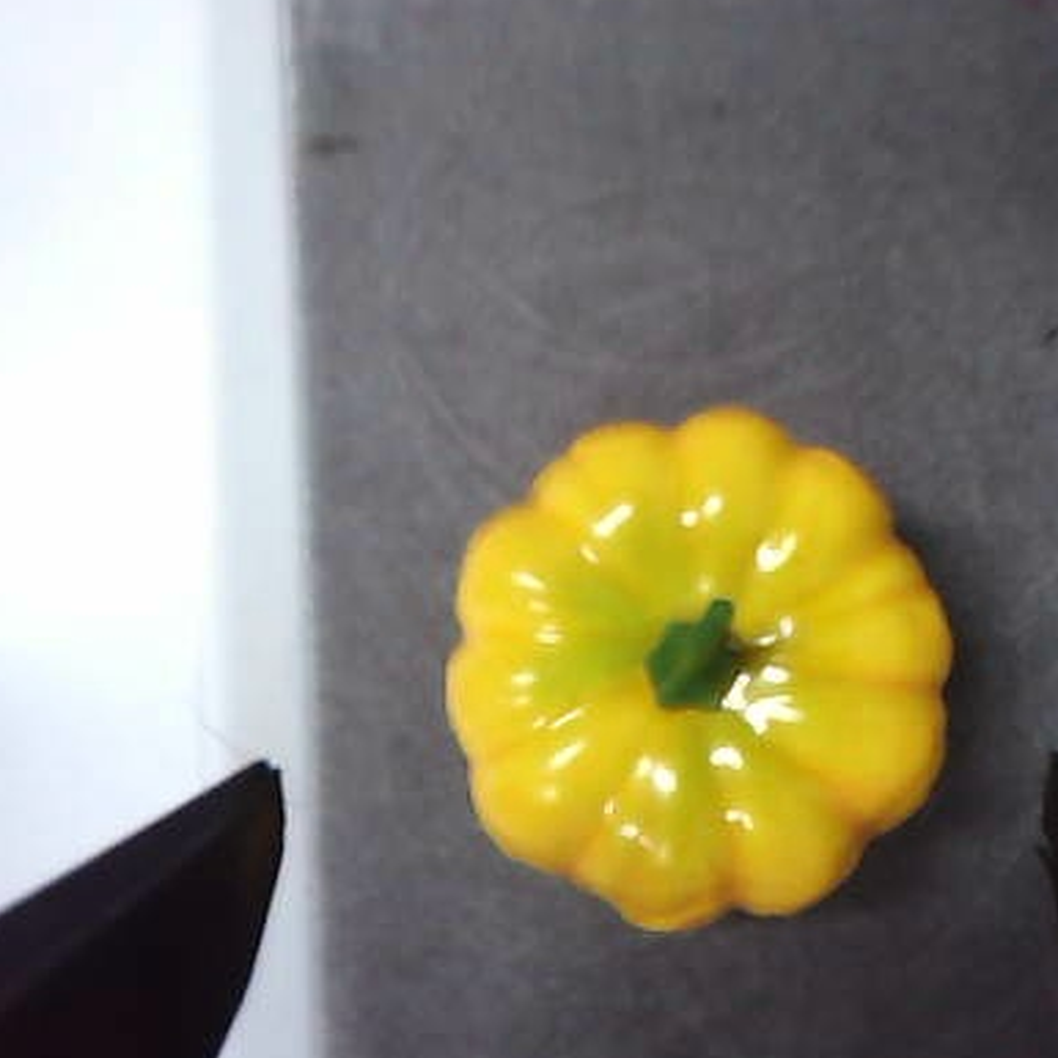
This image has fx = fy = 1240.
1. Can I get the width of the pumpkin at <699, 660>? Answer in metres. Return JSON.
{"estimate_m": 0.074}
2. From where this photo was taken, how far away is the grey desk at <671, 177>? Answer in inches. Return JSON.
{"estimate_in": 9.5}
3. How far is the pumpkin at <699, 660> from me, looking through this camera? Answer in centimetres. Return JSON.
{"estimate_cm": 16.6}
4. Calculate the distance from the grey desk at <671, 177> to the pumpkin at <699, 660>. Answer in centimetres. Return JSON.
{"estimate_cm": 11.3}
